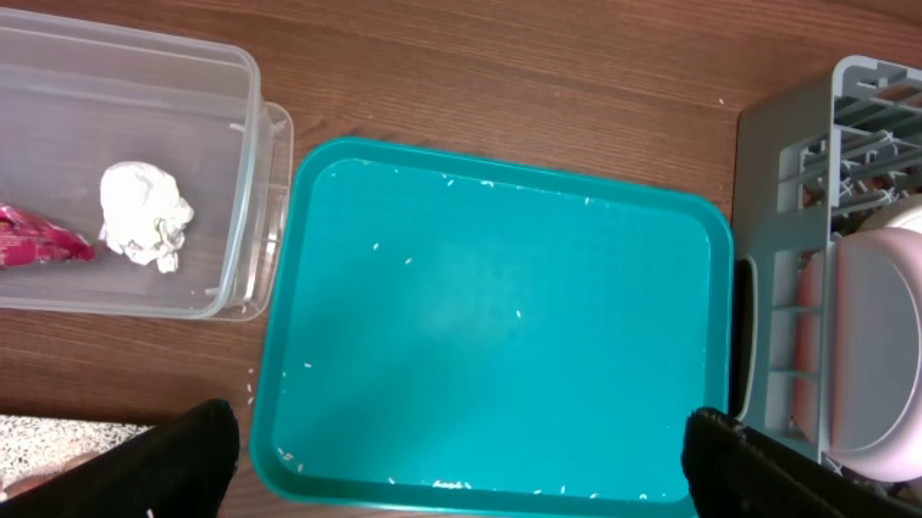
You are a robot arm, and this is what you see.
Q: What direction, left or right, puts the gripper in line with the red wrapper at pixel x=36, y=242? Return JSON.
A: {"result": "left"}
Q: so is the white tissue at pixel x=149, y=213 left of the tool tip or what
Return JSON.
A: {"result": true}
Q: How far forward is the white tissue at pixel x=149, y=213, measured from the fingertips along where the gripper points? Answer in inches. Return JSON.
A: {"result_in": 10.1}
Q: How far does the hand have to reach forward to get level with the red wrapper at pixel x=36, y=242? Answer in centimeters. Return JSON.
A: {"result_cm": 24.1}
